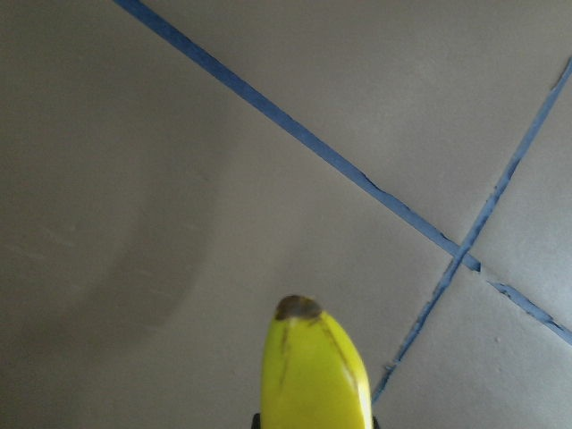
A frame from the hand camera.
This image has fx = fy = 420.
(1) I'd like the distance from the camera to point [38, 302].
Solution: 26.4 cm.
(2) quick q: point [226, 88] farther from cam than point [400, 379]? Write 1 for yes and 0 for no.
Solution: 0
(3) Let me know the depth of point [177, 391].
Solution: 29.6 cm.
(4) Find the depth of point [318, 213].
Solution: 30.9 cm.
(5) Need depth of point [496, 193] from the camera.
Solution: 35.1 cm.
